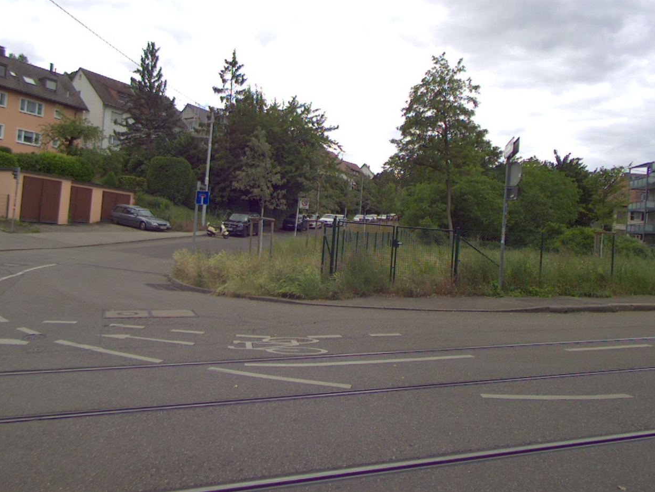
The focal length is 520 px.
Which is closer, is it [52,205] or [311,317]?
[311,317]

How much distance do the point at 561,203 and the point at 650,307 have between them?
61.0 m

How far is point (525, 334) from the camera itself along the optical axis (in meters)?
8.32

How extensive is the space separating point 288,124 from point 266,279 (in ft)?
125

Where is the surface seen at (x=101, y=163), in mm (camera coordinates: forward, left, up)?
(49869, 22602, 7888)

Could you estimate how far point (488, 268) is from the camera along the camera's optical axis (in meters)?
13.8

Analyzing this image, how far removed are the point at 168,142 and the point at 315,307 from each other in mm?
44073

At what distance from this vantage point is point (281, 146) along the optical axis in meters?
45.9

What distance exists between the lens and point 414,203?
196 ft

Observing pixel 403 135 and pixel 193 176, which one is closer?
pixel 193 176

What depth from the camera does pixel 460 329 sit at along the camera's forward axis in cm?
856

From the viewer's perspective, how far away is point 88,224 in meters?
29.0

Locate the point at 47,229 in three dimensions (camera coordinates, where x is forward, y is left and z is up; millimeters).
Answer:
(24703, 13982, 762)

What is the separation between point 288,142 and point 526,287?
3339 centimetres

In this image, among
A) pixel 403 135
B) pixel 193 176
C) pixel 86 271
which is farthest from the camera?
pixel 403 135

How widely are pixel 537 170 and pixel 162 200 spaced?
4933 centimetres

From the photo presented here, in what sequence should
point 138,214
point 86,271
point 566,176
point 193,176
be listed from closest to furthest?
point 86,271
point 138,214
point 193,176
point 566,176

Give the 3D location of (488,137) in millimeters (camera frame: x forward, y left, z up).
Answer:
(67265, -19923, 13029)

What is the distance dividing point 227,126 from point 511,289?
3669cm

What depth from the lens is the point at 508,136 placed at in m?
12.9

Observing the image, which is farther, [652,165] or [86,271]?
[652,165]

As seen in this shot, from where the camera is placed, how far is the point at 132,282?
12757 mm

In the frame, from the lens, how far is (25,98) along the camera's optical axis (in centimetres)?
4598
